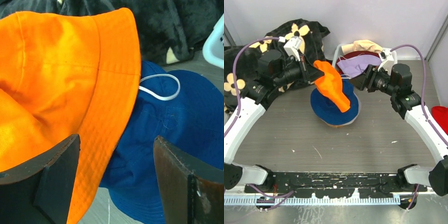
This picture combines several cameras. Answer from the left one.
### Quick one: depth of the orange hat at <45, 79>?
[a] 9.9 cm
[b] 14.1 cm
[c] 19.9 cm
[c]

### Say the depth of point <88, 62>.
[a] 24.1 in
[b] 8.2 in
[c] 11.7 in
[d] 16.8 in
[b]

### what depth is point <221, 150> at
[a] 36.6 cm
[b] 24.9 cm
[b]

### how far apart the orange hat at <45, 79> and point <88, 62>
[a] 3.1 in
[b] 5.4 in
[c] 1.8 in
[c]

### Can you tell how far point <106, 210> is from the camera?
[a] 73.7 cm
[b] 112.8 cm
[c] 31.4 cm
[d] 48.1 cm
[d]

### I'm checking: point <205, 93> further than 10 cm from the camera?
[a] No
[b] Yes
[b]

